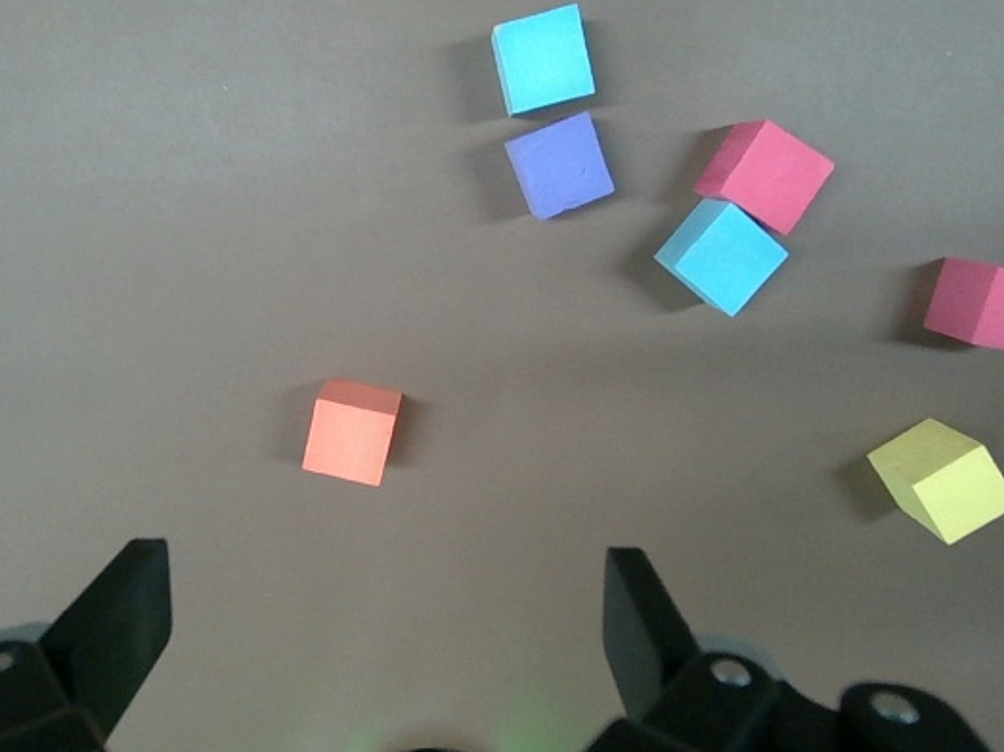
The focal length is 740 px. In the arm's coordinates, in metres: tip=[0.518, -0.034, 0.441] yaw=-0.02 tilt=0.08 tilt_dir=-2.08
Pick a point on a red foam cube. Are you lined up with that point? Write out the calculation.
Red foam cube: at (354, 412)
Going straight down, the gripper lands at: (441, 295)
Offset right in the image ≈ -0.066 m
Offset up in the image ≈ -0.080 m
Image right, in the arm's axes = (cos(yaw), sin(yaw)) = (cos(-0.02), sin(-0.02)) = (1.000, -0.020)
Image up, in the arm's axes = (-sin(yaw), cos(yaw)) = (0.020, 1.000)
Move = offset right × image right + offset up × image up = -0.066 × (1.000, -0.020) + (-0.080) × (0.020, 1.000) = (-0.068, -0.079) m
New position = tip + move = (0.518, -0.034) + (-0.068, -0.079) = (0.450, -0.113) m
Length of the move = √((-0.068)² + (-0.079)²) = 0.104 m
Lined up (within 0.02 m)? 0.104 ≥ 0.02, so no
